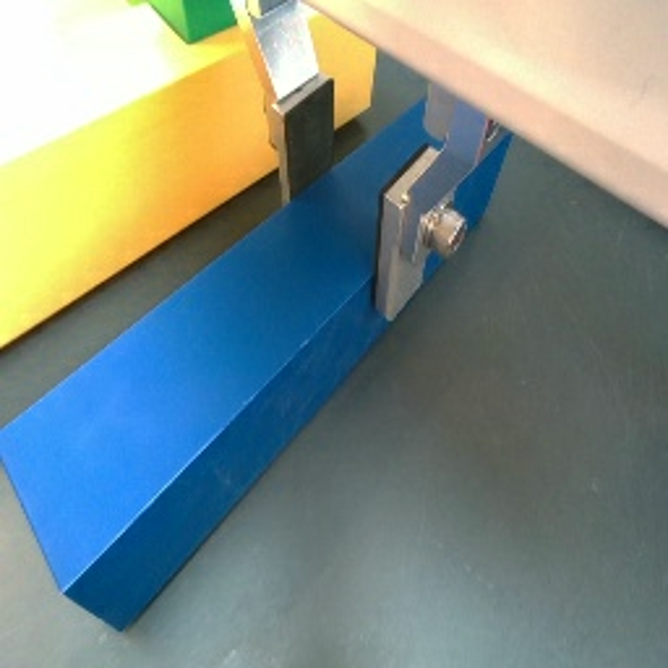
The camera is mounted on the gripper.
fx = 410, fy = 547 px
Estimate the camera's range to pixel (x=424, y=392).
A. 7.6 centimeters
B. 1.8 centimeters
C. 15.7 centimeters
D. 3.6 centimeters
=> C
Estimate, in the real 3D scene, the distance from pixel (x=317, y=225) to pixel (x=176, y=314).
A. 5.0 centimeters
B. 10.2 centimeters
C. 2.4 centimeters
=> A
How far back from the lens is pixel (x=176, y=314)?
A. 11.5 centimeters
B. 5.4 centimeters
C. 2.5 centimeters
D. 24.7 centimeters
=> A
